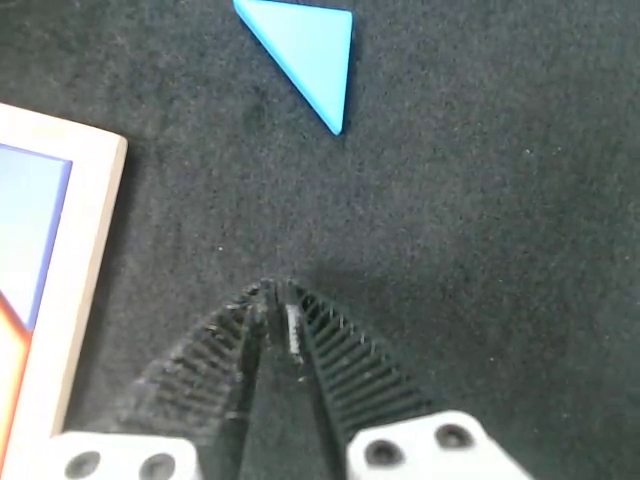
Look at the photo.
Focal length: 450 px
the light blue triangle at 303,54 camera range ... 0.134 meters
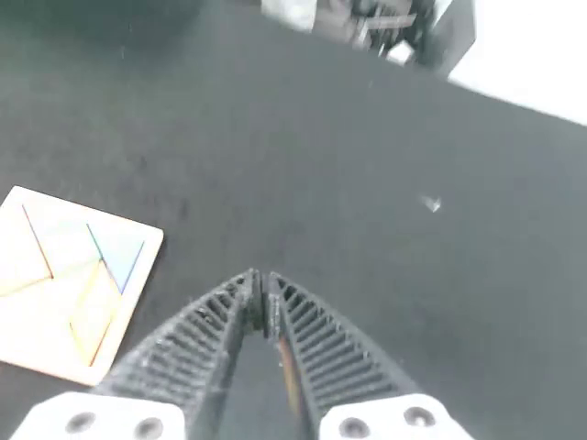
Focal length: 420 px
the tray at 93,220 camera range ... 0.329 meters
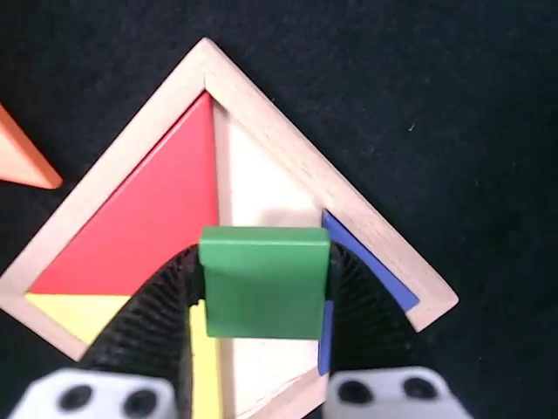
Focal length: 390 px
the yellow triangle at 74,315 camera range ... 0.147 meters
